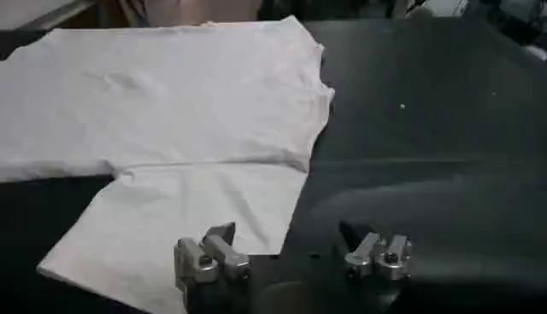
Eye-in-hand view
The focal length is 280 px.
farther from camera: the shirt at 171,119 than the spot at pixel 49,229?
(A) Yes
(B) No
A
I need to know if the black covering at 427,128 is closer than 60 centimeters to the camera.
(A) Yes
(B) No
A
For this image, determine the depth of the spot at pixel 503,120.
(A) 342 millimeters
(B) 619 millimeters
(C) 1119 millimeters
A
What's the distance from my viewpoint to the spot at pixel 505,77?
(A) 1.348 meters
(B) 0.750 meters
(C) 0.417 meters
C
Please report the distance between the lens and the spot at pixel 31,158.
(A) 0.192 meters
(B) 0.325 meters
B
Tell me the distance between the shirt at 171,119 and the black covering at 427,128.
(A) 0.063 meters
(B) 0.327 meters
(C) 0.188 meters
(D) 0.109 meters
B
